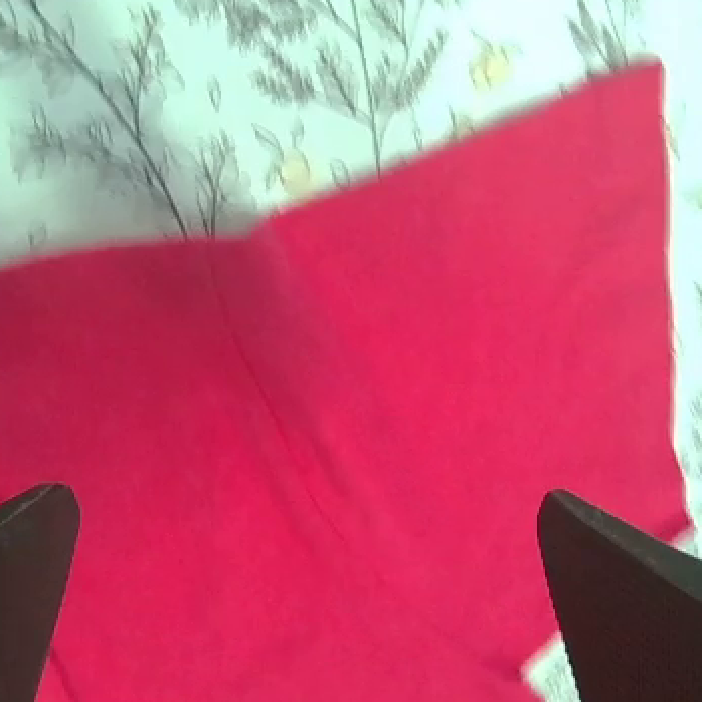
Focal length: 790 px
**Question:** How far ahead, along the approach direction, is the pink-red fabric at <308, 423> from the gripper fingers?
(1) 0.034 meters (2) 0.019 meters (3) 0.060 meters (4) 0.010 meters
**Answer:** 3

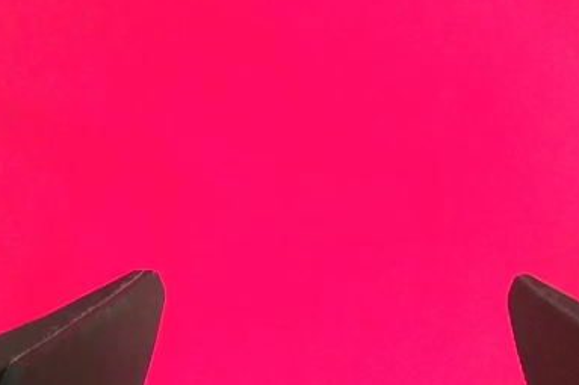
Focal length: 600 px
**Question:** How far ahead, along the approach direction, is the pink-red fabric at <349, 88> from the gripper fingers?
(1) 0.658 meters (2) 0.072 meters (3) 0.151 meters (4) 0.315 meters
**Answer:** 3

